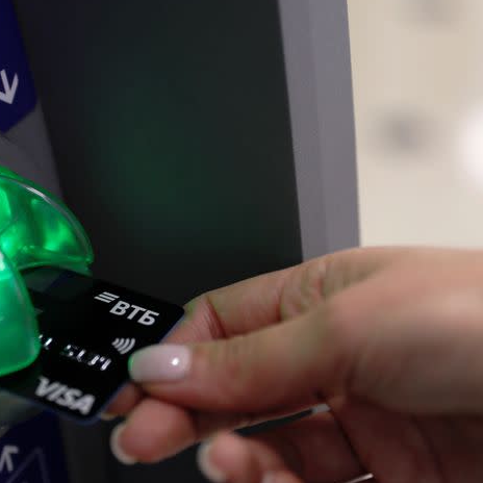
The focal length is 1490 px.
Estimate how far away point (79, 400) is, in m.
0.48
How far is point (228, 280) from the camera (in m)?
0.57
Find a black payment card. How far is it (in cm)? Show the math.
Pixel: (85, 340)
Edges: (29, 399), (131, 290)
Span in the image = sqrt((131 - 29)^2 + (399 - 290)^2) = 149 px
Real span: about 5.1 cm
Distance from the camera = focal length * real span / span in the image = 1490 * 5.1 / 149 = 51.0 cm
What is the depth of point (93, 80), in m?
0.54
